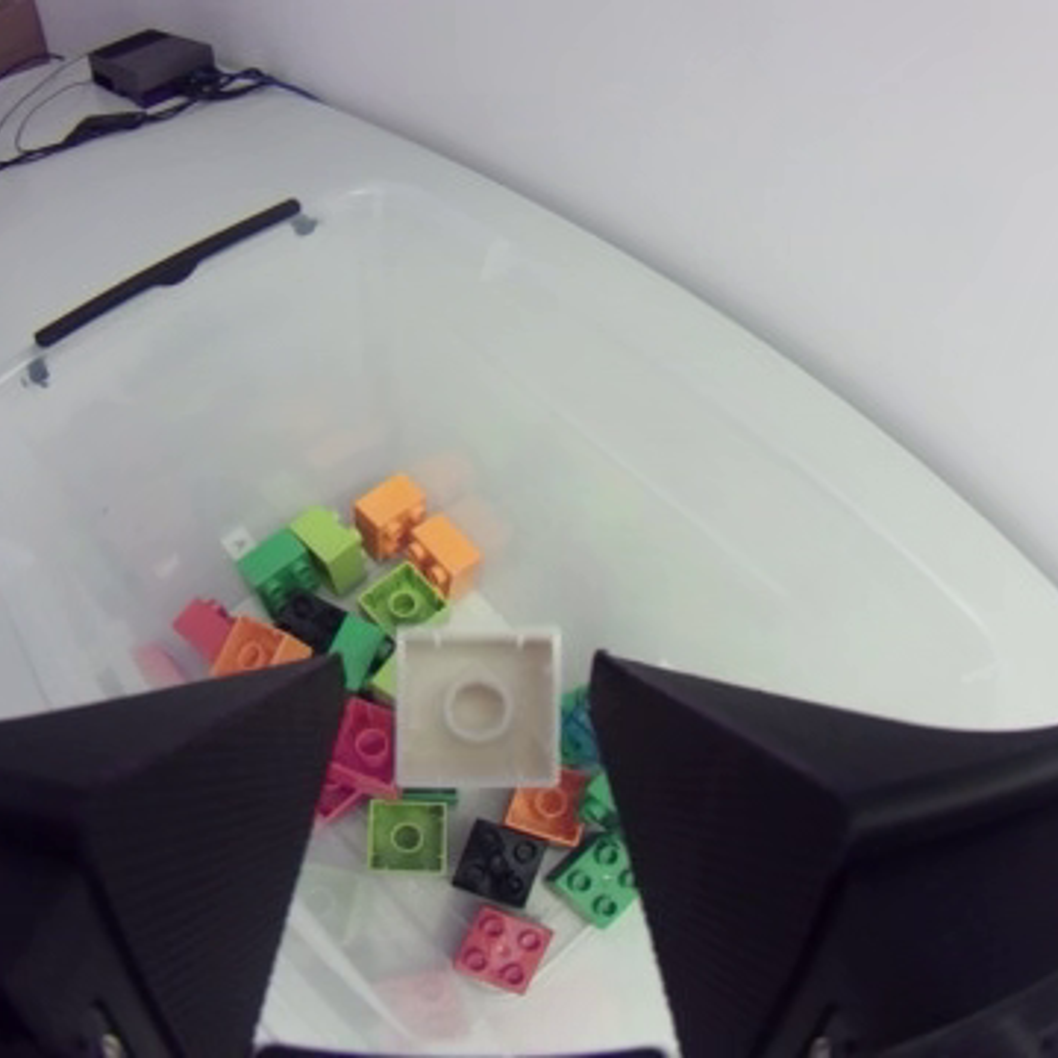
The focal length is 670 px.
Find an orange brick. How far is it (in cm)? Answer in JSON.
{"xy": [389, 509], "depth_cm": 32.0}
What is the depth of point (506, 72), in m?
0.492
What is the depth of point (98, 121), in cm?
65.2
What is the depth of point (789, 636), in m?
0.194
